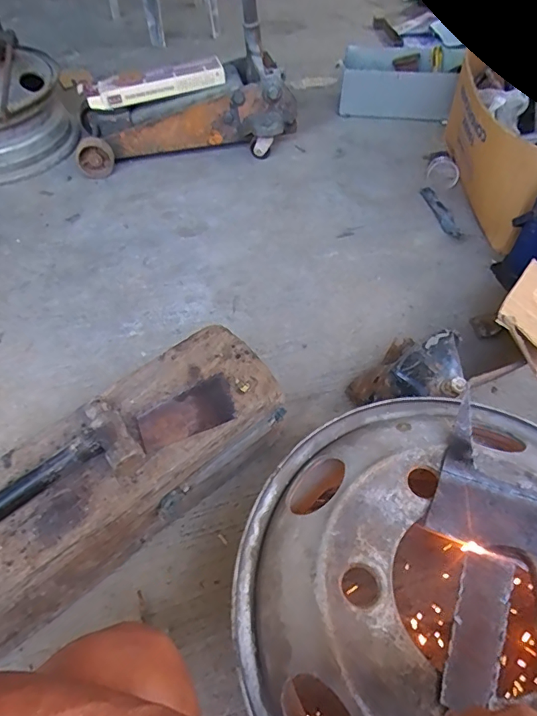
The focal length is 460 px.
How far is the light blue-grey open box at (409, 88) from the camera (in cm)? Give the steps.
Edges: (342, 77), (456, 83)
Real size ≈ 33.9 cm
Size in the image = sqrt((456 - 342)^2 + (83 - 77)^2) = 114 px
Distance from the camera = focal length * real size / size in the image = 460 * 33.9 / 114 = 136.8 cm
